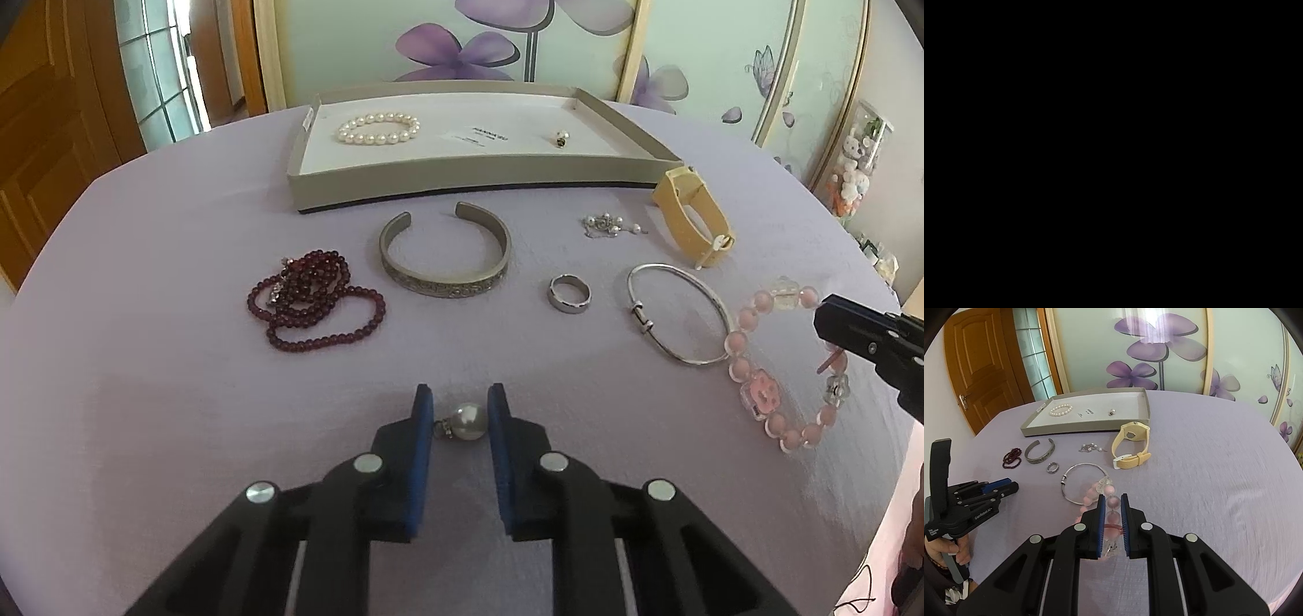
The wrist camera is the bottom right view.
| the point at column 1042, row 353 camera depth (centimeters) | 178.2 |
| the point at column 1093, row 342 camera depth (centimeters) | 55.8 |
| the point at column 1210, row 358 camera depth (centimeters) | 49.2 |
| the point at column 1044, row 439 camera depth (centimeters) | 29.3 |
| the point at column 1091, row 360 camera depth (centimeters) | 63.6 |
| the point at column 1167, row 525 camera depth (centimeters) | 14.7 |
